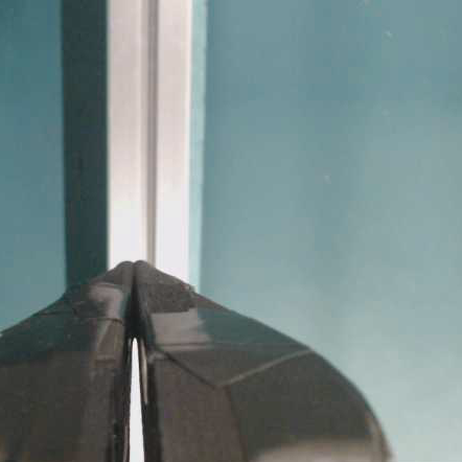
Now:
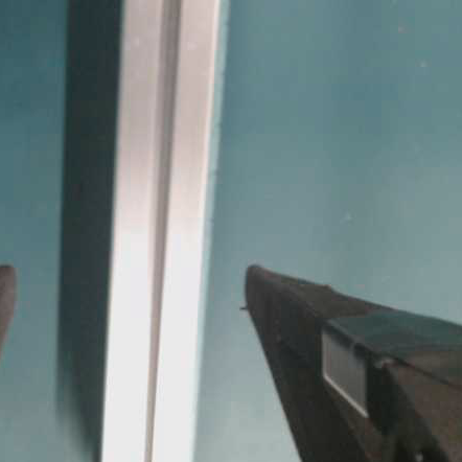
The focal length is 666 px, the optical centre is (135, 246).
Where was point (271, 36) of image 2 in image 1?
[244, 11]
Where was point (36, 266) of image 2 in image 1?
[43, 234]
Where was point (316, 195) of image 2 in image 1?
[294, 156]
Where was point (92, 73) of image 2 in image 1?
[83, 55]
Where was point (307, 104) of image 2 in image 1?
[281, 71]
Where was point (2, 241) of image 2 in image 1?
[11, 214]
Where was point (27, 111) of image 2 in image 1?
[27, 93]
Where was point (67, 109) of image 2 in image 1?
[63, 89]
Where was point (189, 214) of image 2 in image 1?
[178, 178]
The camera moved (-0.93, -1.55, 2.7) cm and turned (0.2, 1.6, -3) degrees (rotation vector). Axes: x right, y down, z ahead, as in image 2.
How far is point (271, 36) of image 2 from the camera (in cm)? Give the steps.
Same point in image 1: (244, 11)
Lens distortion: small
With the camera's turn undone = (244, 11) rotated by (-0.2, -1.6, 3) degrees = (237, 20)
Shift in x = 237 - 271 = -34 px
Pixels from centre = 237 - 135 = 102 px
Depth = (focal length × move right - pixels from centre × move ahead) / shift = (666 × (-0.93) - 102 × 2.7) / (-34) = (-619.38 - 275.4) / (-34) = -894.78 / (-34) = 26.3 cm
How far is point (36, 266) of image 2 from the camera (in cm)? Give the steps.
Same point in image 1: (43, 234)
Lens distortion: small
With the camera's turn undone = (43, 234) rotated by (-0.2, -1.6, 3) degrees = (25, 231)
Shift in y = 231 - 266 = -35 px
Pixels from centre = 231 - 246 = -15 px
Depth = (focal length × move down - pixels from centre × move ahead) / shift = (666 × (-1.55) - (-15) × 2.7) / (-35) = (-1032.3 - (-40.5)) / (-35) = -991.8 / (-35) = 28.3 cm
